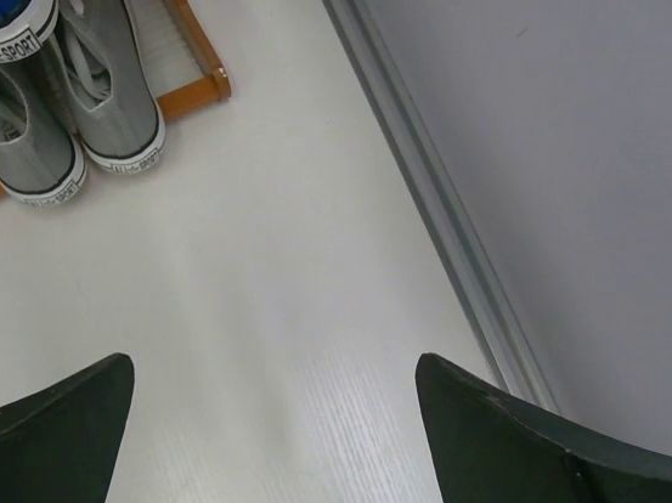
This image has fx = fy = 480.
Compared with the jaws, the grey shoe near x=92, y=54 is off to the left.
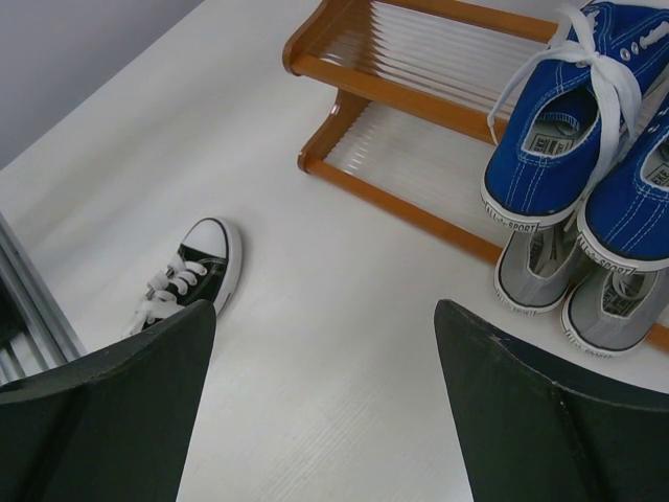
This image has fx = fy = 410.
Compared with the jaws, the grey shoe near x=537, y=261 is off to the right.
